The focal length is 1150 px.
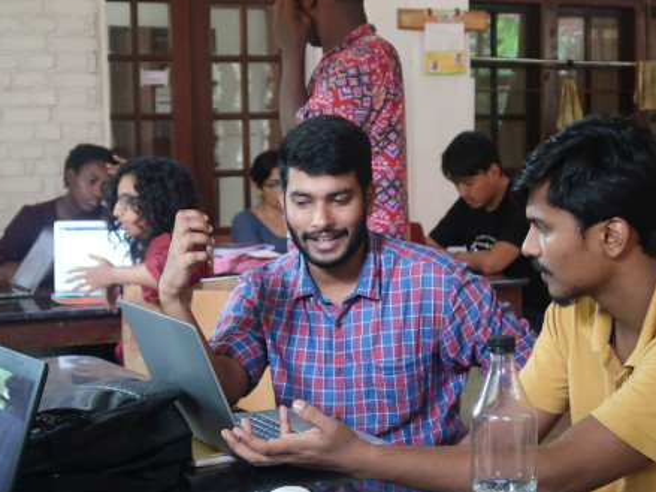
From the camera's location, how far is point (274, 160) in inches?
216

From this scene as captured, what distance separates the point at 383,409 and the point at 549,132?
5.14 metres

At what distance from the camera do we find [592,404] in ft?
6.12

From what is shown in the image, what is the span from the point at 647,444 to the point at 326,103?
1.82 m

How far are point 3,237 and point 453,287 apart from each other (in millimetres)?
3671

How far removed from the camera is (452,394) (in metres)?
2.35

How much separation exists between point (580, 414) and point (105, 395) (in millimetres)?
796

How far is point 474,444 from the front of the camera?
1647 millimetres

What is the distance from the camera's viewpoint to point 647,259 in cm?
176

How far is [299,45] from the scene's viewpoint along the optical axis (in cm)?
355

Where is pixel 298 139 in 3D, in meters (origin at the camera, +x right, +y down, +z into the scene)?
(-0.06, -0.22, 2.39)

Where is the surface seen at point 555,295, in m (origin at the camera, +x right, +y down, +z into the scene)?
(0.36, 0.08, 1.81)

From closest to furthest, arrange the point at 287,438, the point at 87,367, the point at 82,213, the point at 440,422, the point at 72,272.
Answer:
the point at 287,438 → the point at 440,422 → the point at 87,367 → the point at 72,272 → the point at 82,213

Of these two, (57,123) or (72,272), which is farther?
(57,123)

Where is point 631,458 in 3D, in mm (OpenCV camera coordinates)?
(428, 299, 1620)

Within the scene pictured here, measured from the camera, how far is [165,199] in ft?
13.4

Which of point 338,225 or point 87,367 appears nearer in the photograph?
point 338,225

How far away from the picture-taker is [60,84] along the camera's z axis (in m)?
5.91

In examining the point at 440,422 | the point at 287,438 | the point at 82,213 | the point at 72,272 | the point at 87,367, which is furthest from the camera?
the point at 82,213

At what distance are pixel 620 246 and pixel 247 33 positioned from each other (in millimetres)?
4779

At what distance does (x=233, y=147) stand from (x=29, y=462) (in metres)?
4.72

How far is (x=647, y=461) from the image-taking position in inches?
64.5

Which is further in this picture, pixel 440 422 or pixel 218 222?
pixel 218 222
